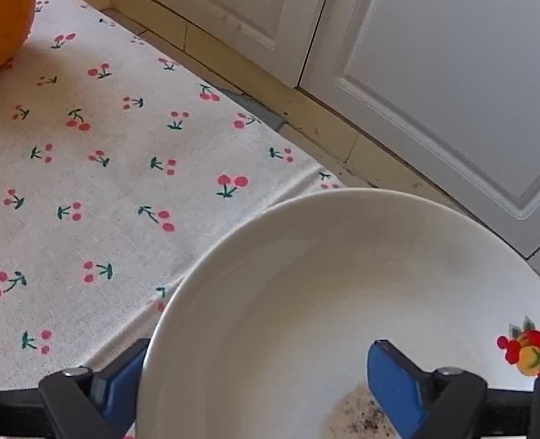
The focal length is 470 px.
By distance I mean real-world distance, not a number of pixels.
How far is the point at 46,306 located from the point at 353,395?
12.2 centimetres

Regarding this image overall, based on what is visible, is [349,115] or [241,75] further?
[241,75]

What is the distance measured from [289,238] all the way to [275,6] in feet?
2.69

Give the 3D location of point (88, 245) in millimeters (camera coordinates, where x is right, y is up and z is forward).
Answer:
(-77, -11, 191)

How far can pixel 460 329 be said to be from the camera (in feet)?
0.58

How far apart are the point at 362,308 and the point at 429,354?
0.113ft

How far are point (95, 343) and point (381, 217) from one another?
11.9cm

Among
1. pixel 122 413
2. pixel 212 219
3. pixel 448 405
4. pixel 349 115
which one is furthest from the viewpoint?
pixel 349 115

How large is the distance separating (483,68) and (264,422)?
70.4cm

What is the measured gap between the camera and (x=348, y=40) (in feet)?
2.69

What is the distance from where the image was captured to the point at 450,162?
0.83 m

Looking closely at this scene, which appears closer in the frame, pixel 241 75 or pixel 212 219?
pixel 212 219

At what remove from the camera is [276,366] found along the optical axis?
0.509 feet

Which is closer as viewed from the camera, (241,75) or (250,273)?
(250,273)

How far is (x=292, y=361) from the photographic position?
0.16 meters

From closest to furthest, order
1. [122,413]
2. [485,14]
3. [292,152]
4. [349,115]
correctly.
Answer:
[122,413] → [292,152] → [485,14] → [349,115]

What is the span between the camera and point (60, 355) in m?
0.16

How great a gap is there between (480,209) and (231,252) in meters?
0.81

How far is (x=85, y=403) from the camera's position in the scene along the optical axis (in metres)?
0.08

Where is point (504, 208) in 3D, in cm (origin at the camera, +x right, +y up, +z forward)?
(43.8, 2.4, 80.9)

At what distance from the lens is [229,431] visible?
0.14m

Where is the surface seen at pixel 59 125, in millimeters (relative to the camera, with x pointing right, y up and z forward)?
(-109, 50, 225)

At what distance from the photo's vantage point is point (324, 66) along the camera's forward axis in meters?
0.89
